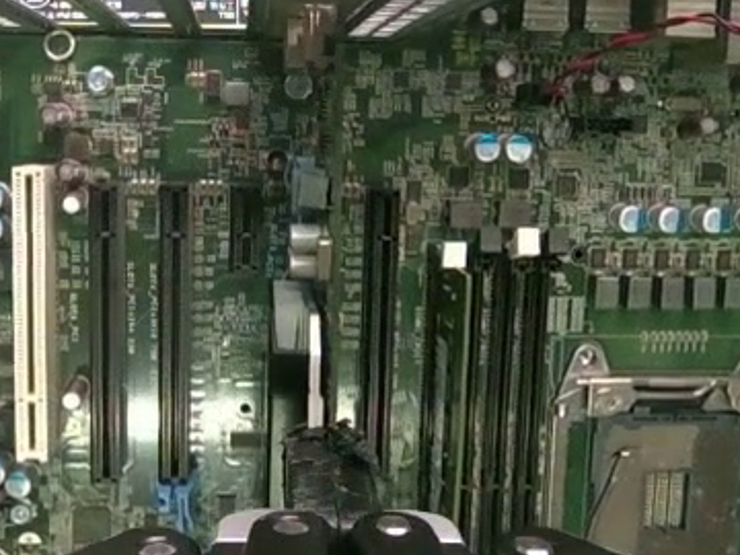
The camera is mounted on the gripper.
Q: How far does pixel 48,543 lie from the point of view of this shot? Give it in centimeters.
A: Maybe 24.8 centimeters.
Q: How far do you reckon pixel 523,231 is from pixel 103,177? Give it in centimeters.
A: Best guess: 12.3 centimeters.
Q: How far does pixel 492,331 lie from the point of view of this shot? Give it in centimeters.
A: It's roughly 25.6 centimeters from the lens.
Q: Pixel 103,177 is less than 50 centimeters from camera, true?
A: yes
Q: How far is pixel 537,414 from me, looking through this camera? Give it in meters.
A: Approximately 0.263 meters.
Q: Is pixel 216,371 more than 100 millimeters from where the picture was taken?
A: yes
